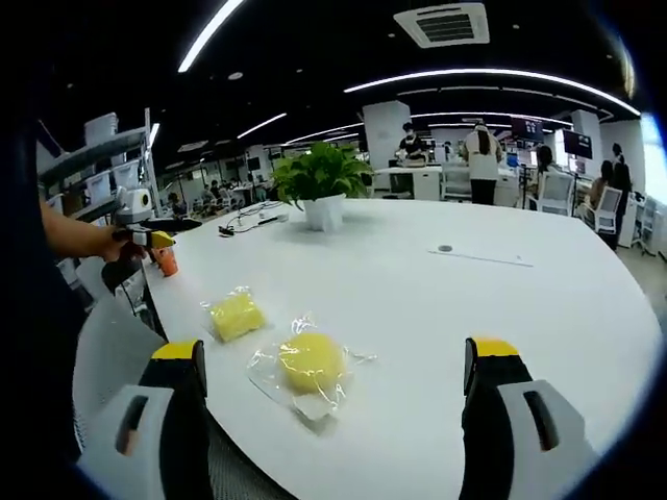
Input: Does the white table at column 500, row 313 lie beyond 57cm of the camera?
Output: No.
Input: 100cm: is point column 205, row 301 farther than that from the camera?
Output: No.
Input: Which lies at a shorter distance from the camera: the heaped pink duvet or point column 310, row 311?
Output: Not in this picture.
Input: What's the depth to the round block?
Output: 24.0cm.
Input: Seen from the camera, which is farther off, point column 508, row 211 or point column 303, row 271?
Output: Point column 508, row 211.
